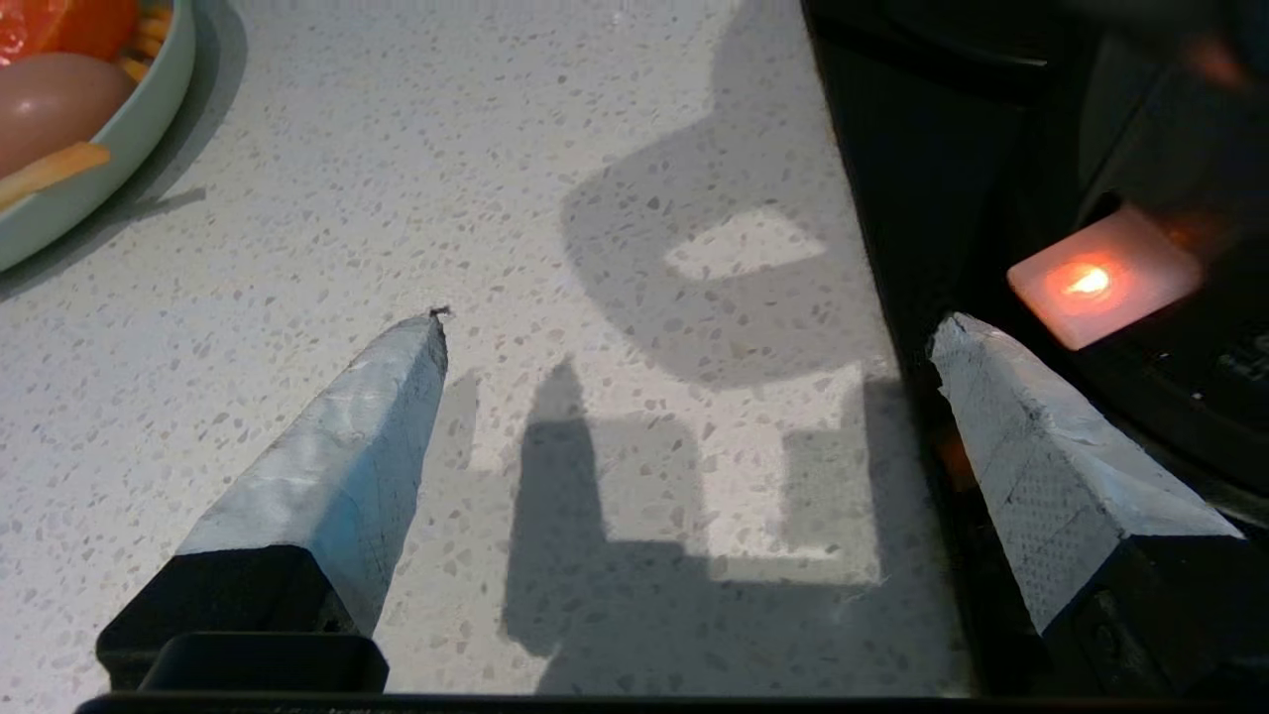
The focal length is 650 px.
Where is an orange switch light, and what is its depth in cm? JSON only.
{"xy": [1112, 271], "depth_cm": 10.4}
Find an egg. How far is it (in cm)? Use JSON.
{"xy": [63, 90], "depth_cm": 22.9}
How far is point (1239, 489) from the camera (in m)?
0.121
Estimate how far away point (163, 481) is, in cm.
18.6
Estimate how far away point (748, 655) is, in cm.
13.5
